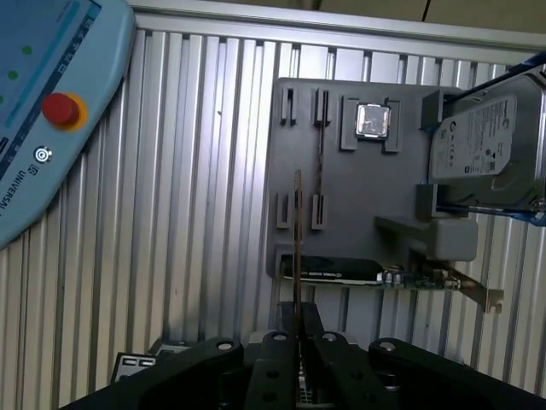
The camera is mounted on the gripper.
> The spot at column 527, row 193 — depth, in cm?
Around 23.1 centimeters
> What's the distance to the spot at column 465, row 231 from the camera position, in cm?
Around 23.1 centimeters
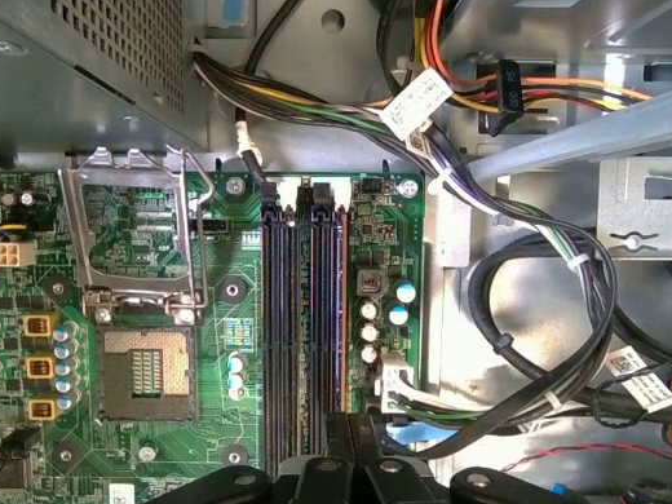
> The spot at column 106, row 478 — depth, in cm?
Around 22.0 centimeters
> What's the distance to the spot at column 127, row 337 from the camera position, in cm?
Around 21.4 centimeters
